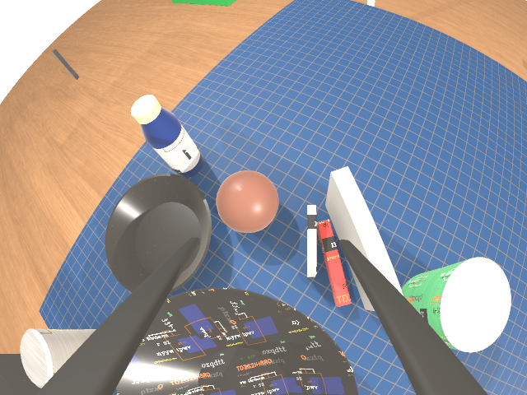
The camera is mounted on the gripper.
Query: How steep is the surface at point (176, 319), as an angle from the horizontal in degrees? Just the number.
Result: 49
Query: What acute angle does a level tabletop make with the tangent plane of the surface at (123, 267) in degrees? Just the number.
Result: 57
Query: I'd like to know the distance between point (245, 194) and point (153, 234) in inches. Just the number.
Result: 6.0
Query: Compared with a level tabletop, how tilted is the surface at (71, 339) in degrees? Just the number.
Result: 90
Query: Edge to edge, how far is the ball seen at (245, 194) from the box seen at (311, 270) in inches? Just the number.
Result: 1.2
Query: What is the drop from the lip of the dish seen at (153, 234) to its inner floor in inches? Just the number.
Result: 1.3
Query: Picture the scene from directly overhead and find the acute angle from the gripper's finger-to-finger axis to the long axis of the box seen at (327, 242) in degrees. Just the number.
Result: 78
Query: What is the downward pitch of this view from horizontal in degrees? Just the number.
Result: 66
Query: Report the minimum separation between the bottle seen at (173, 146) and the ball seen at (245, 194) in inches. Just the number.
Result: 2.5
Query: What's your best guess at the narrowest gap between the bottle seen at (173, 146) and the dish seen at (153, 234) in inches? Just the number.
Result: 0.5
